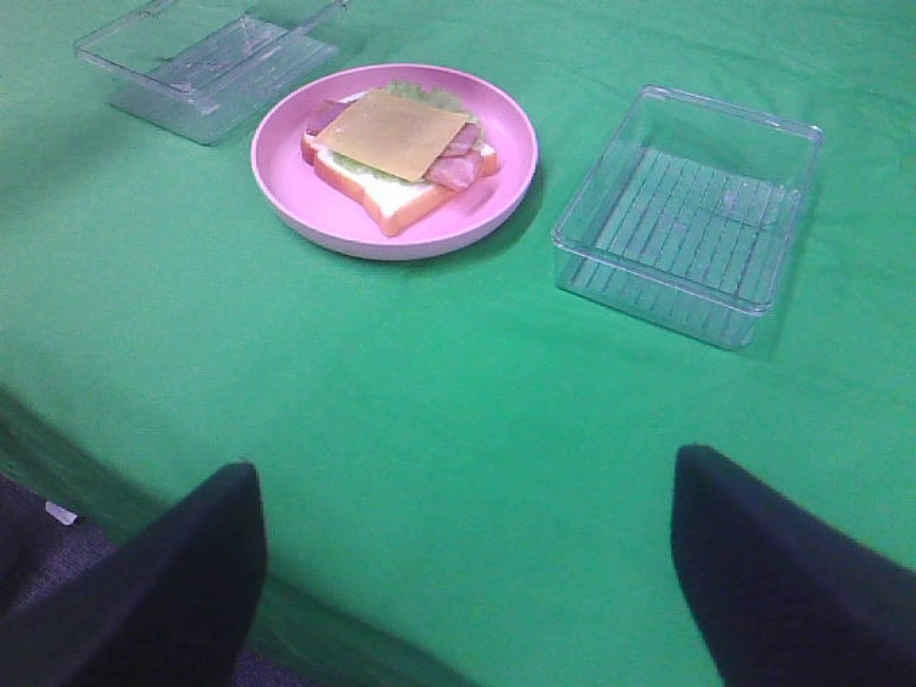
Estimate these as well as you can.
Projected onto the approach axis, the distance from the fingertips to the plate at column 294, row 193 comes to 41.1 cm.
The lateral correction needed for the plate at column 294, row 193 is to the left.
